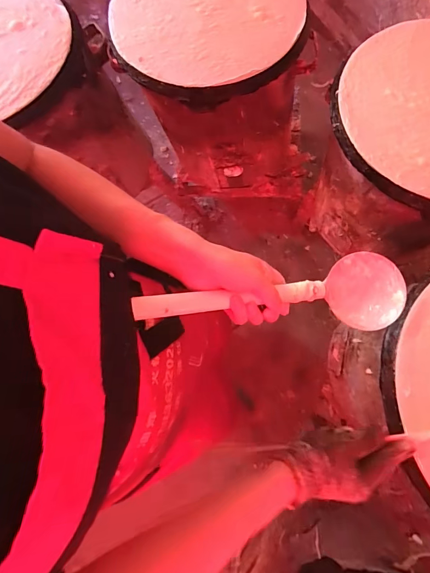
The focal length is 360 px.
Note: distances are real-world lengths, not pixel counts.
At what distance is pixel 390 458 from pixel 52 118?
798 mm

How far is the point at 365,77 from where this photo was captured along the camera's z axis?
0.544 meters

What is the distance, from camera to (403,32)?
1.775ft

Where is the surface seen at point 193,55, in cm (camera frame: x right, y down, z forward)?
(-3.9, -42.7, 59.0)

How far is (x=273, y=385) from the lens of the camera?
1.298 meters

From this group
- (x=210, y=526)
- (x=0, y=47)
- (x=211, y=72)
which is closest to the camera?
(x=210, y=526)

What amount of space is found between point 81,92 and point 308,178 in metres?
0.907

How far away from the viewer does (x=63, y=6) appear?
0.656 m

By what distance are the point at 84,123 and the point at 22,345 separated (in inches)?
27.53

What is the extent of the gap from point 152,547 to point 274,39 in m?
0.728

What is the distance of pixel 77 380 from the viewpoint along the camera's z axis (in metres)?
0.253

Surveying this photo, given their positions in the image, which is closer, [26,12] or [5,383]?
[5,383]

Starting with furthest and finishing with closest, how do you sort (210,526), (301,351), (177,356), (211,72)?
1. (301,351)
2. (211,72)
3. (177,356)
4. (210,526)

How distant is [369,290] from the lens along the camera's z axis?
447 millimetres

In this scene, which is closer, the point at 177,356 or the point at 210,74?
the point at 177,356

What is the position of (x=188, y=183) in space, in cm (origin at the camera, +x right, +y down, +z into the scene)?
(-7.7, -33.9, 110.4)

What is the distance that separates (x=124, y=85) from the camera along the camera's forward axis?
144.5 cm

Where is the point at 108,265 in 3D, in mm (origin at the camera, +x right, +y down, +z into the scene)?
(-81, -22, 298)

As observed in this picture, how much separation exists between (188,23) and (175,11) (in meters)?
0.040

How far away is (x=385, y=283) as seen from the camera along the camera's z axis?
435mm

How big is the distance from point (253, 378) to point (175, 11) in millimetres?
1118

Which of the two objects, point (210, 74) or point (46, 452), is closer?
point (46, 452)

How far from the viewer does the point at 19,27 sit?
2.172 ft
